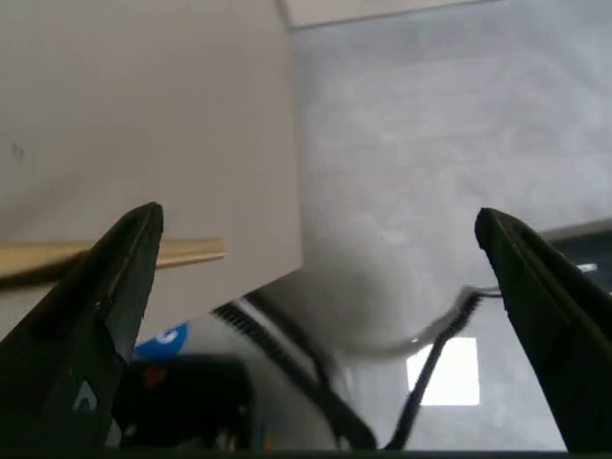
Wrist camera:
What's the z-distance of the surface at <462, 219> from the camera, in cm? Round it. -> 73 cm
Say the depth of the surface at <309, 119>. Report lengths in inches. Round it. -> 30 in
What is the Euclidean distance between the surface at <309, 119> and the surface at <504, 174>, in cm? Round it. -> 36 cm
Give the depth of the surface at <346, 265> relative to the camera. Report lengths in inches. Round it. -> 30 in
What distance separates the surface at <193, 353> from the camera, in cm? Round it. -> 58 cm
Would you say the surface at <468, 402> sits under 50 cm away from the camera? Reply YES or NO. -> NO
